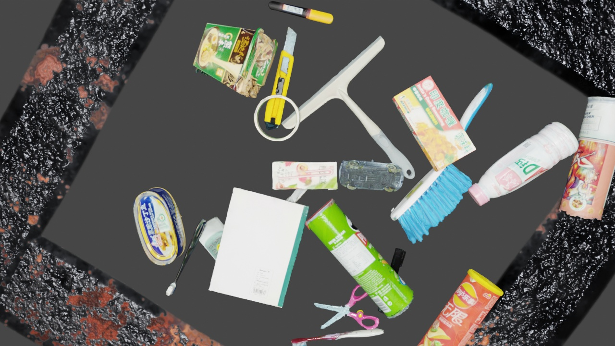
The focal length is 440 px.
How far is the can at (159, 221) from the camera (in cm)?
85.5
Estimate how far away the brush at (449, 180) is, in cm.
82.0
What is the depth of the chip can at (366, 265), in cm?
82.3
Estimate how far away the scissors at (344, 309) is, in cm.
87.7
